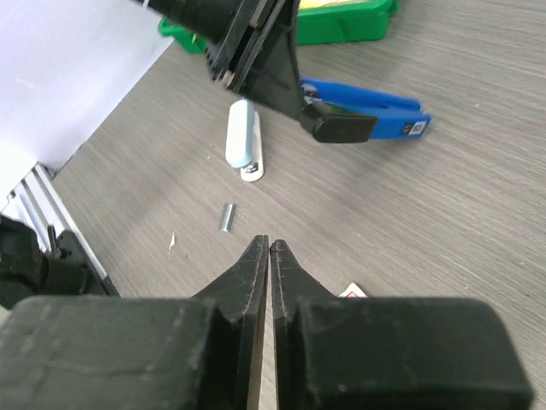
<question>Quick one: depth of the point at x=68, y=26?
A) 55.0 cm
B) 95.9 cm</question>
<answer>A)</answer>
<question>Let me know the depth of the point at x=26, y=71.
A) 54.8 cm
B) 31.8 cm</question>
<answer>A)</answer>
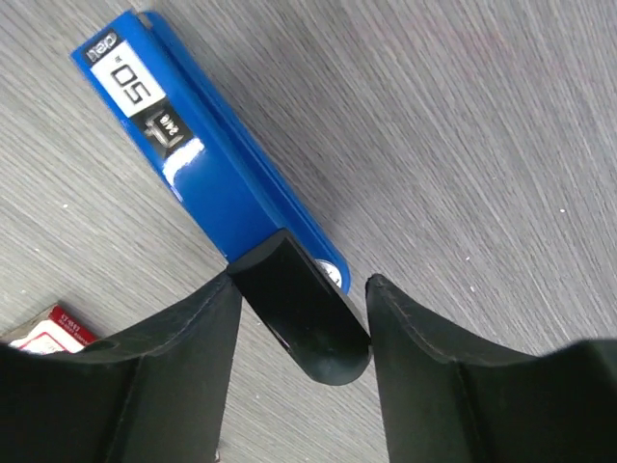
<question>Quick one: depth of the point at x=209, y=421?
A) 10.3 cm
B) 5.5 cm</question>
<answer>A)</answer>
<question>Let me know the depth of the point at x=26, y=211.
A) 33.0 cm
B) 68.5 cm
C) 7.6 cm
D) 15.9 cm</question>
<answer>D)</answer>
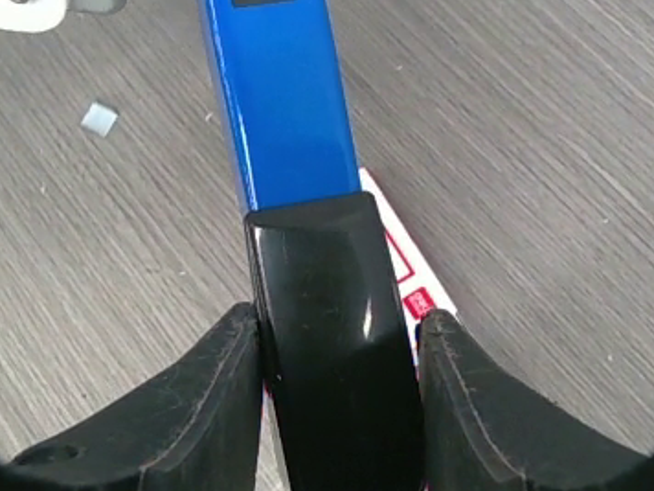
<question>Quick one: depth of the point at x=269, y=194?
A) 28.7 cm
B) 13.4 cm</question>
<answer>B)</answer>
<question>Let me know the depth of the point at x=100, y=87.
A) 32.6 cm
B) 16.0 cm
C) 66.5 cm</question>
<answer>A)</answer>
